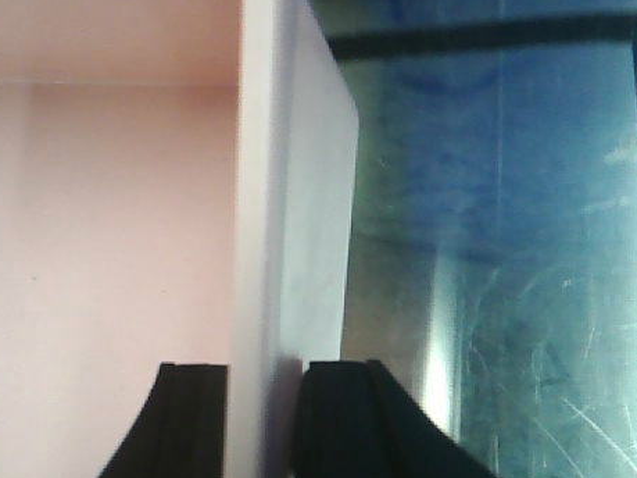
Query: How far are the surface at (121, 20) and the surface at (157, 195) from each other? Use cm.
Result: approximately 5.3 cm
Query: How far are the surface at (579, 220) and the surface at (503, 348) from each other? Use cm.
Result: approximately 5.9 cm
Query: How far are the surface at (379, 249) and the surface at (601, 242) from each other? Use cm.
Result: approximately 8.4 cm
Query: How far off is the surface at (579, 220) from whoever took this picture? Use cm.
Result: approximately 27.7 cm
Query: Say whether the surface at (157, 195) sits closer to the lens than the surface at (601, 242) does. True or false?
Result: true
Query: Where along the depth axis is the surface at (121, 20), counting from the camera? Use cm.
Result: approximately 15.9 cm
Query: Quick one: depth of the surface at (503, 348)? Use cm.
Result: approximately 26.4 cm
